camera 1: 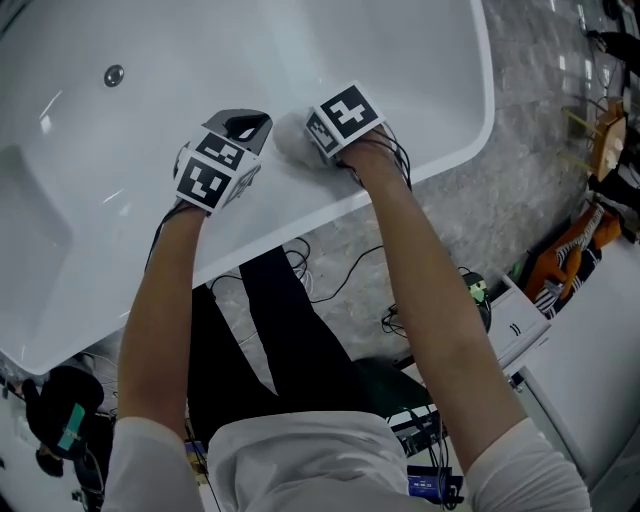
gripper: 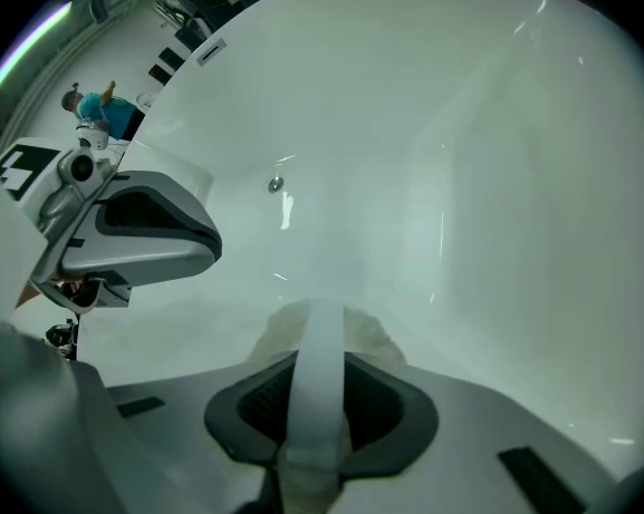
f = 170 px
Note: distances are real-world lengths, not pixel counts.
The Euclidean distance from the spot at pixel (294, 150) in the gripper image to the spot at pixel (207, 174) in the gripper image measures 53 centimeters.
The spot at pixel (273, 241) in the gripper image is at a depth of 52 centimeters.
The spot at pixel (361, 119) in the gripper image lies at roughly 36 centimeters from the camera.
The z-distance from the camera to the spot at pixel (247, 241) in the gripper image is 57 centimeters.
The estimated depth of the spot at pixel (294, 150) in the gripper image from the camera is 52 centimeters.
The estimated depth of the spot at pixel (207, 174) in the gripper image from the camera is 73 centimeters.
